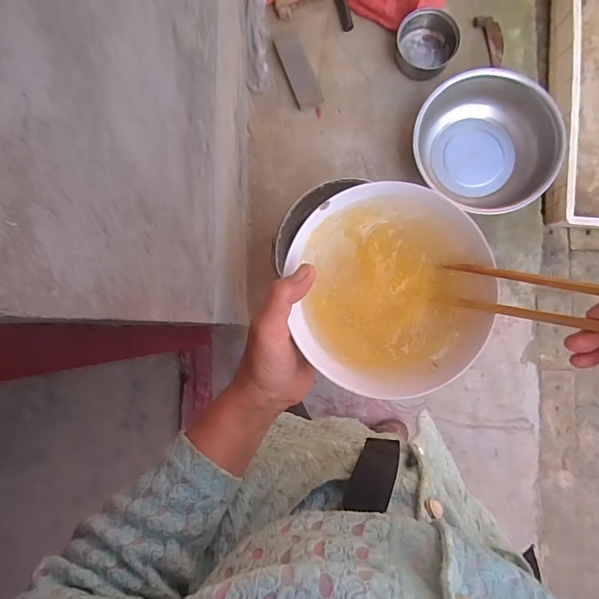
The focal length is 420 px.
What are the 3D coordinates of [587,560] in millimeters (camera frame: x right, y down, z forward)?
(814, 739, 1194)

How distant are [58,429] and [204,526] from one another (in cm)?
96.6

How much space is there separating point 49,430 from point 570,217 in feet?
4.914

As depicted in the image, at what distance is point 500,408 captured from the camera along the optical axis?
1.209 m

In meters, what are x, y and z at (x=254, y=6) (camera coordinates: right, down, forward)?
(-0.128, -0.831, 1.196)

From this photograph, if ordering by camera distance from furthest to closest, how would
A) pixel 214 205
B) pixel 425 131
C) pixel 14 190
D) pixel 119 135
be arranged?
1. pixel 425 131
2. pixel 214 205
3. pixel 119 135
4. pixel 14 190

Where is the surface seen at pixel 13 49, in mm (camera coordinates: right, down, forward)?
(-193, -169, 285)

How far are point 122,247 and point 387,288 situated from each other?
0.939 feet

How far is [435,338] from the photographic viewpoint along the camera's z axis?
0.322m

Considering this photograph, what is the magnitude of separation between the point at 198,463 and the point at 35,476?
1.011 meters

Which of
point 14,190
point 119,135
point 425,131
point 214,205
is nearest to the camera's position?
point 14,190

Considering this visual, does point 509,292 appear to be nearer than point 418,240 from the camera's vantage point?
No

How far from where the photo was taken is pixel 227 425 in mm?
313

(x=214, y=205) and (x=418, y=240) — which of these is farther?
(x=214, y=205)

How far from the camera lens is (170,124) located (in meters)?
0.586

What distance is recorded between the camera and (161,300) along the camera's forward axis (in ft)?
1.805

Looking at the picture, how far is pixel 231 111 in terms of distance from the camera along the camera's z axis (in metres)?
1.015

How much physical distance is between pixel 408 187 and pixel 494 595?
254mm

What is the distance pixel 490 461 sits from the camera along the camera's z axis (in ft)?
3.811

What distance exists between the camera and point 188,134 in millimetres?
672

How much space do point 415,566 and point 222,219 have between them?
0.762m

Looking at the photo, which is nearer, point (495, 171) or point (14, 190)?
point (14, 190)

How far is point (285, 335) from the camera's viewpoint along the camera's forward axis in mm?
303
